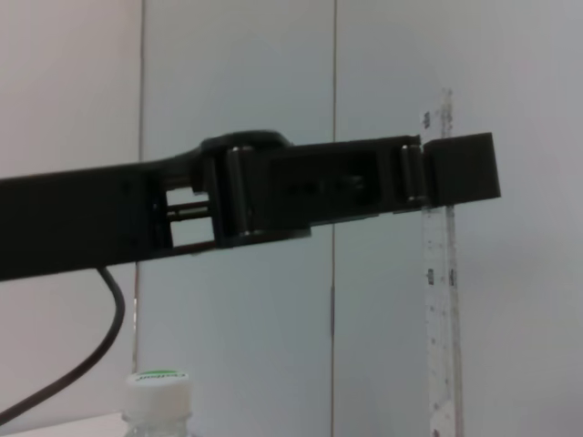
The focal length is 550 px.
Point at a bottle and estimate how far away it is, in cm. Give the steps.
Location: (157, 401)
Edge pixels: (124, 403), (190, 403)
Apparent size = 190 - 124 = 66 px
Real size ≈ 3.1 cm
Distance = focal length * real size / apparent size = 550 * 3.1 / 66 = 25.8 cm
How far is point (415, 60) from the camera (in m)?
0.472
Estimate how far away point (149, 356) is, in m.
0.807
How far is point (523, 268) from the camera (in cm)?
40.1
